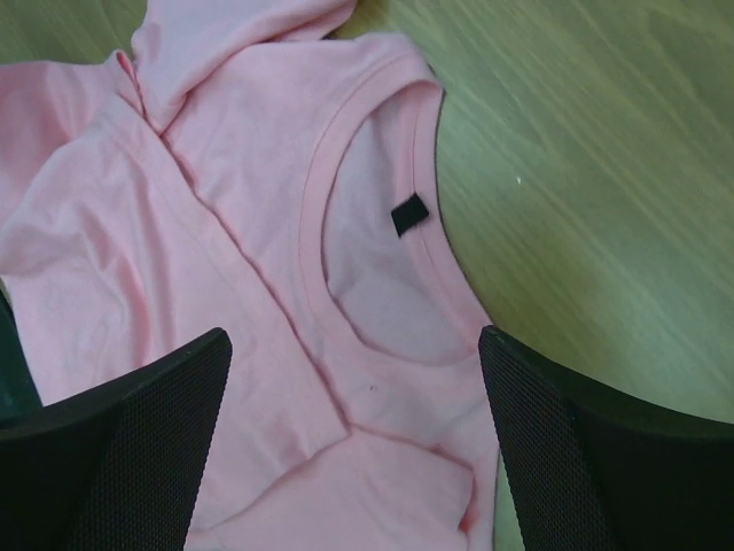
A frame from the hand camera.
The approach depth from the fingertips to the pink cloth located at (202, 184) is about 16 centimetres.
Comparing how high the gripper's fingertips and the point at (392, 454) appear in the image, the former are higher.
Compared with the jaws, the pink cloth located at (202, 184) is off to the left.
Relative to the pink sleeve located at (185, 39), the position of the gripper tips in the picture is lower.
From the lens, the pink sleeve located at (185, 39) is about 28 centimetres away.
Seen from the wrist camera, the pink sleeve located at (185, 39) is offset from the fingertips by 11 centimetres left.
